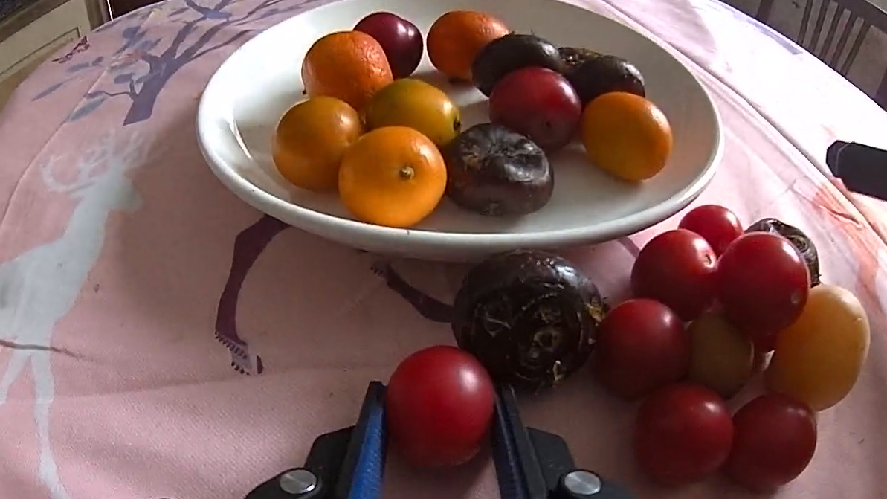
Query: Suppose the dark brown fruit at [526, 318] is centered in the frame; which way should the camera turn to center the yellow fruit at [821, 349] instead, left or right? Return JSON.
Result: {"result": "right"}
Query: From the viewpoint of someone standing in front of the camera but facing toward the lens, on which side, left or right, does the red tomato at [440, 403] sit relative to the yellow fruit at [821, 349]? Return JSON.
Result: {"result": "right"}
